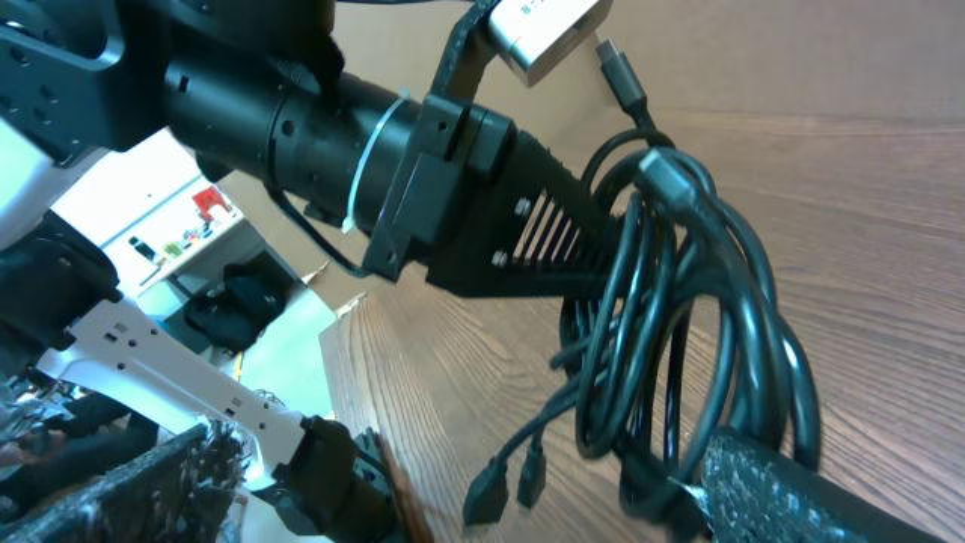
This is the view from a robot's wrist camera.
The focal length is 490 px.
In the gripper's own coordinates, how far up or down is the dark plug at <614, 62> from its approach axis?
up 2.6 inches

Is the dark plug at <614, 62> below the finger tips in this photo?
no

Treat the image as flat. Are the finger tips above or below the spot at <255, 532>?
above

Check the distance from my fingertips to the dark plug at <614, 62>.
6.7 inches

